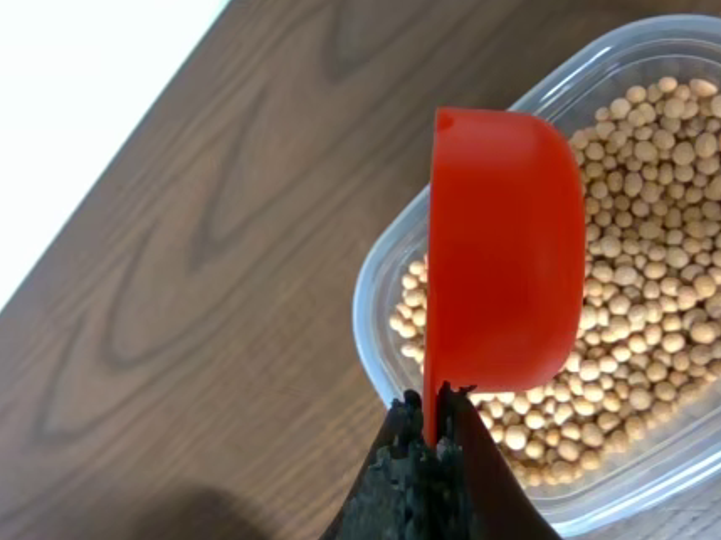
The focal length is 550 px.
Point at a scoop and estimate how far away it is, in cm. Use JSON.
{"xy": [508, 201], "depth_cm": 9.5}
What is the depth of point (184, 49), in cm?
34.0
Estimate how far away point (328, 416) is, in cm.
28.1
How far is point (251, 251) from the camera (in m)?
0.311
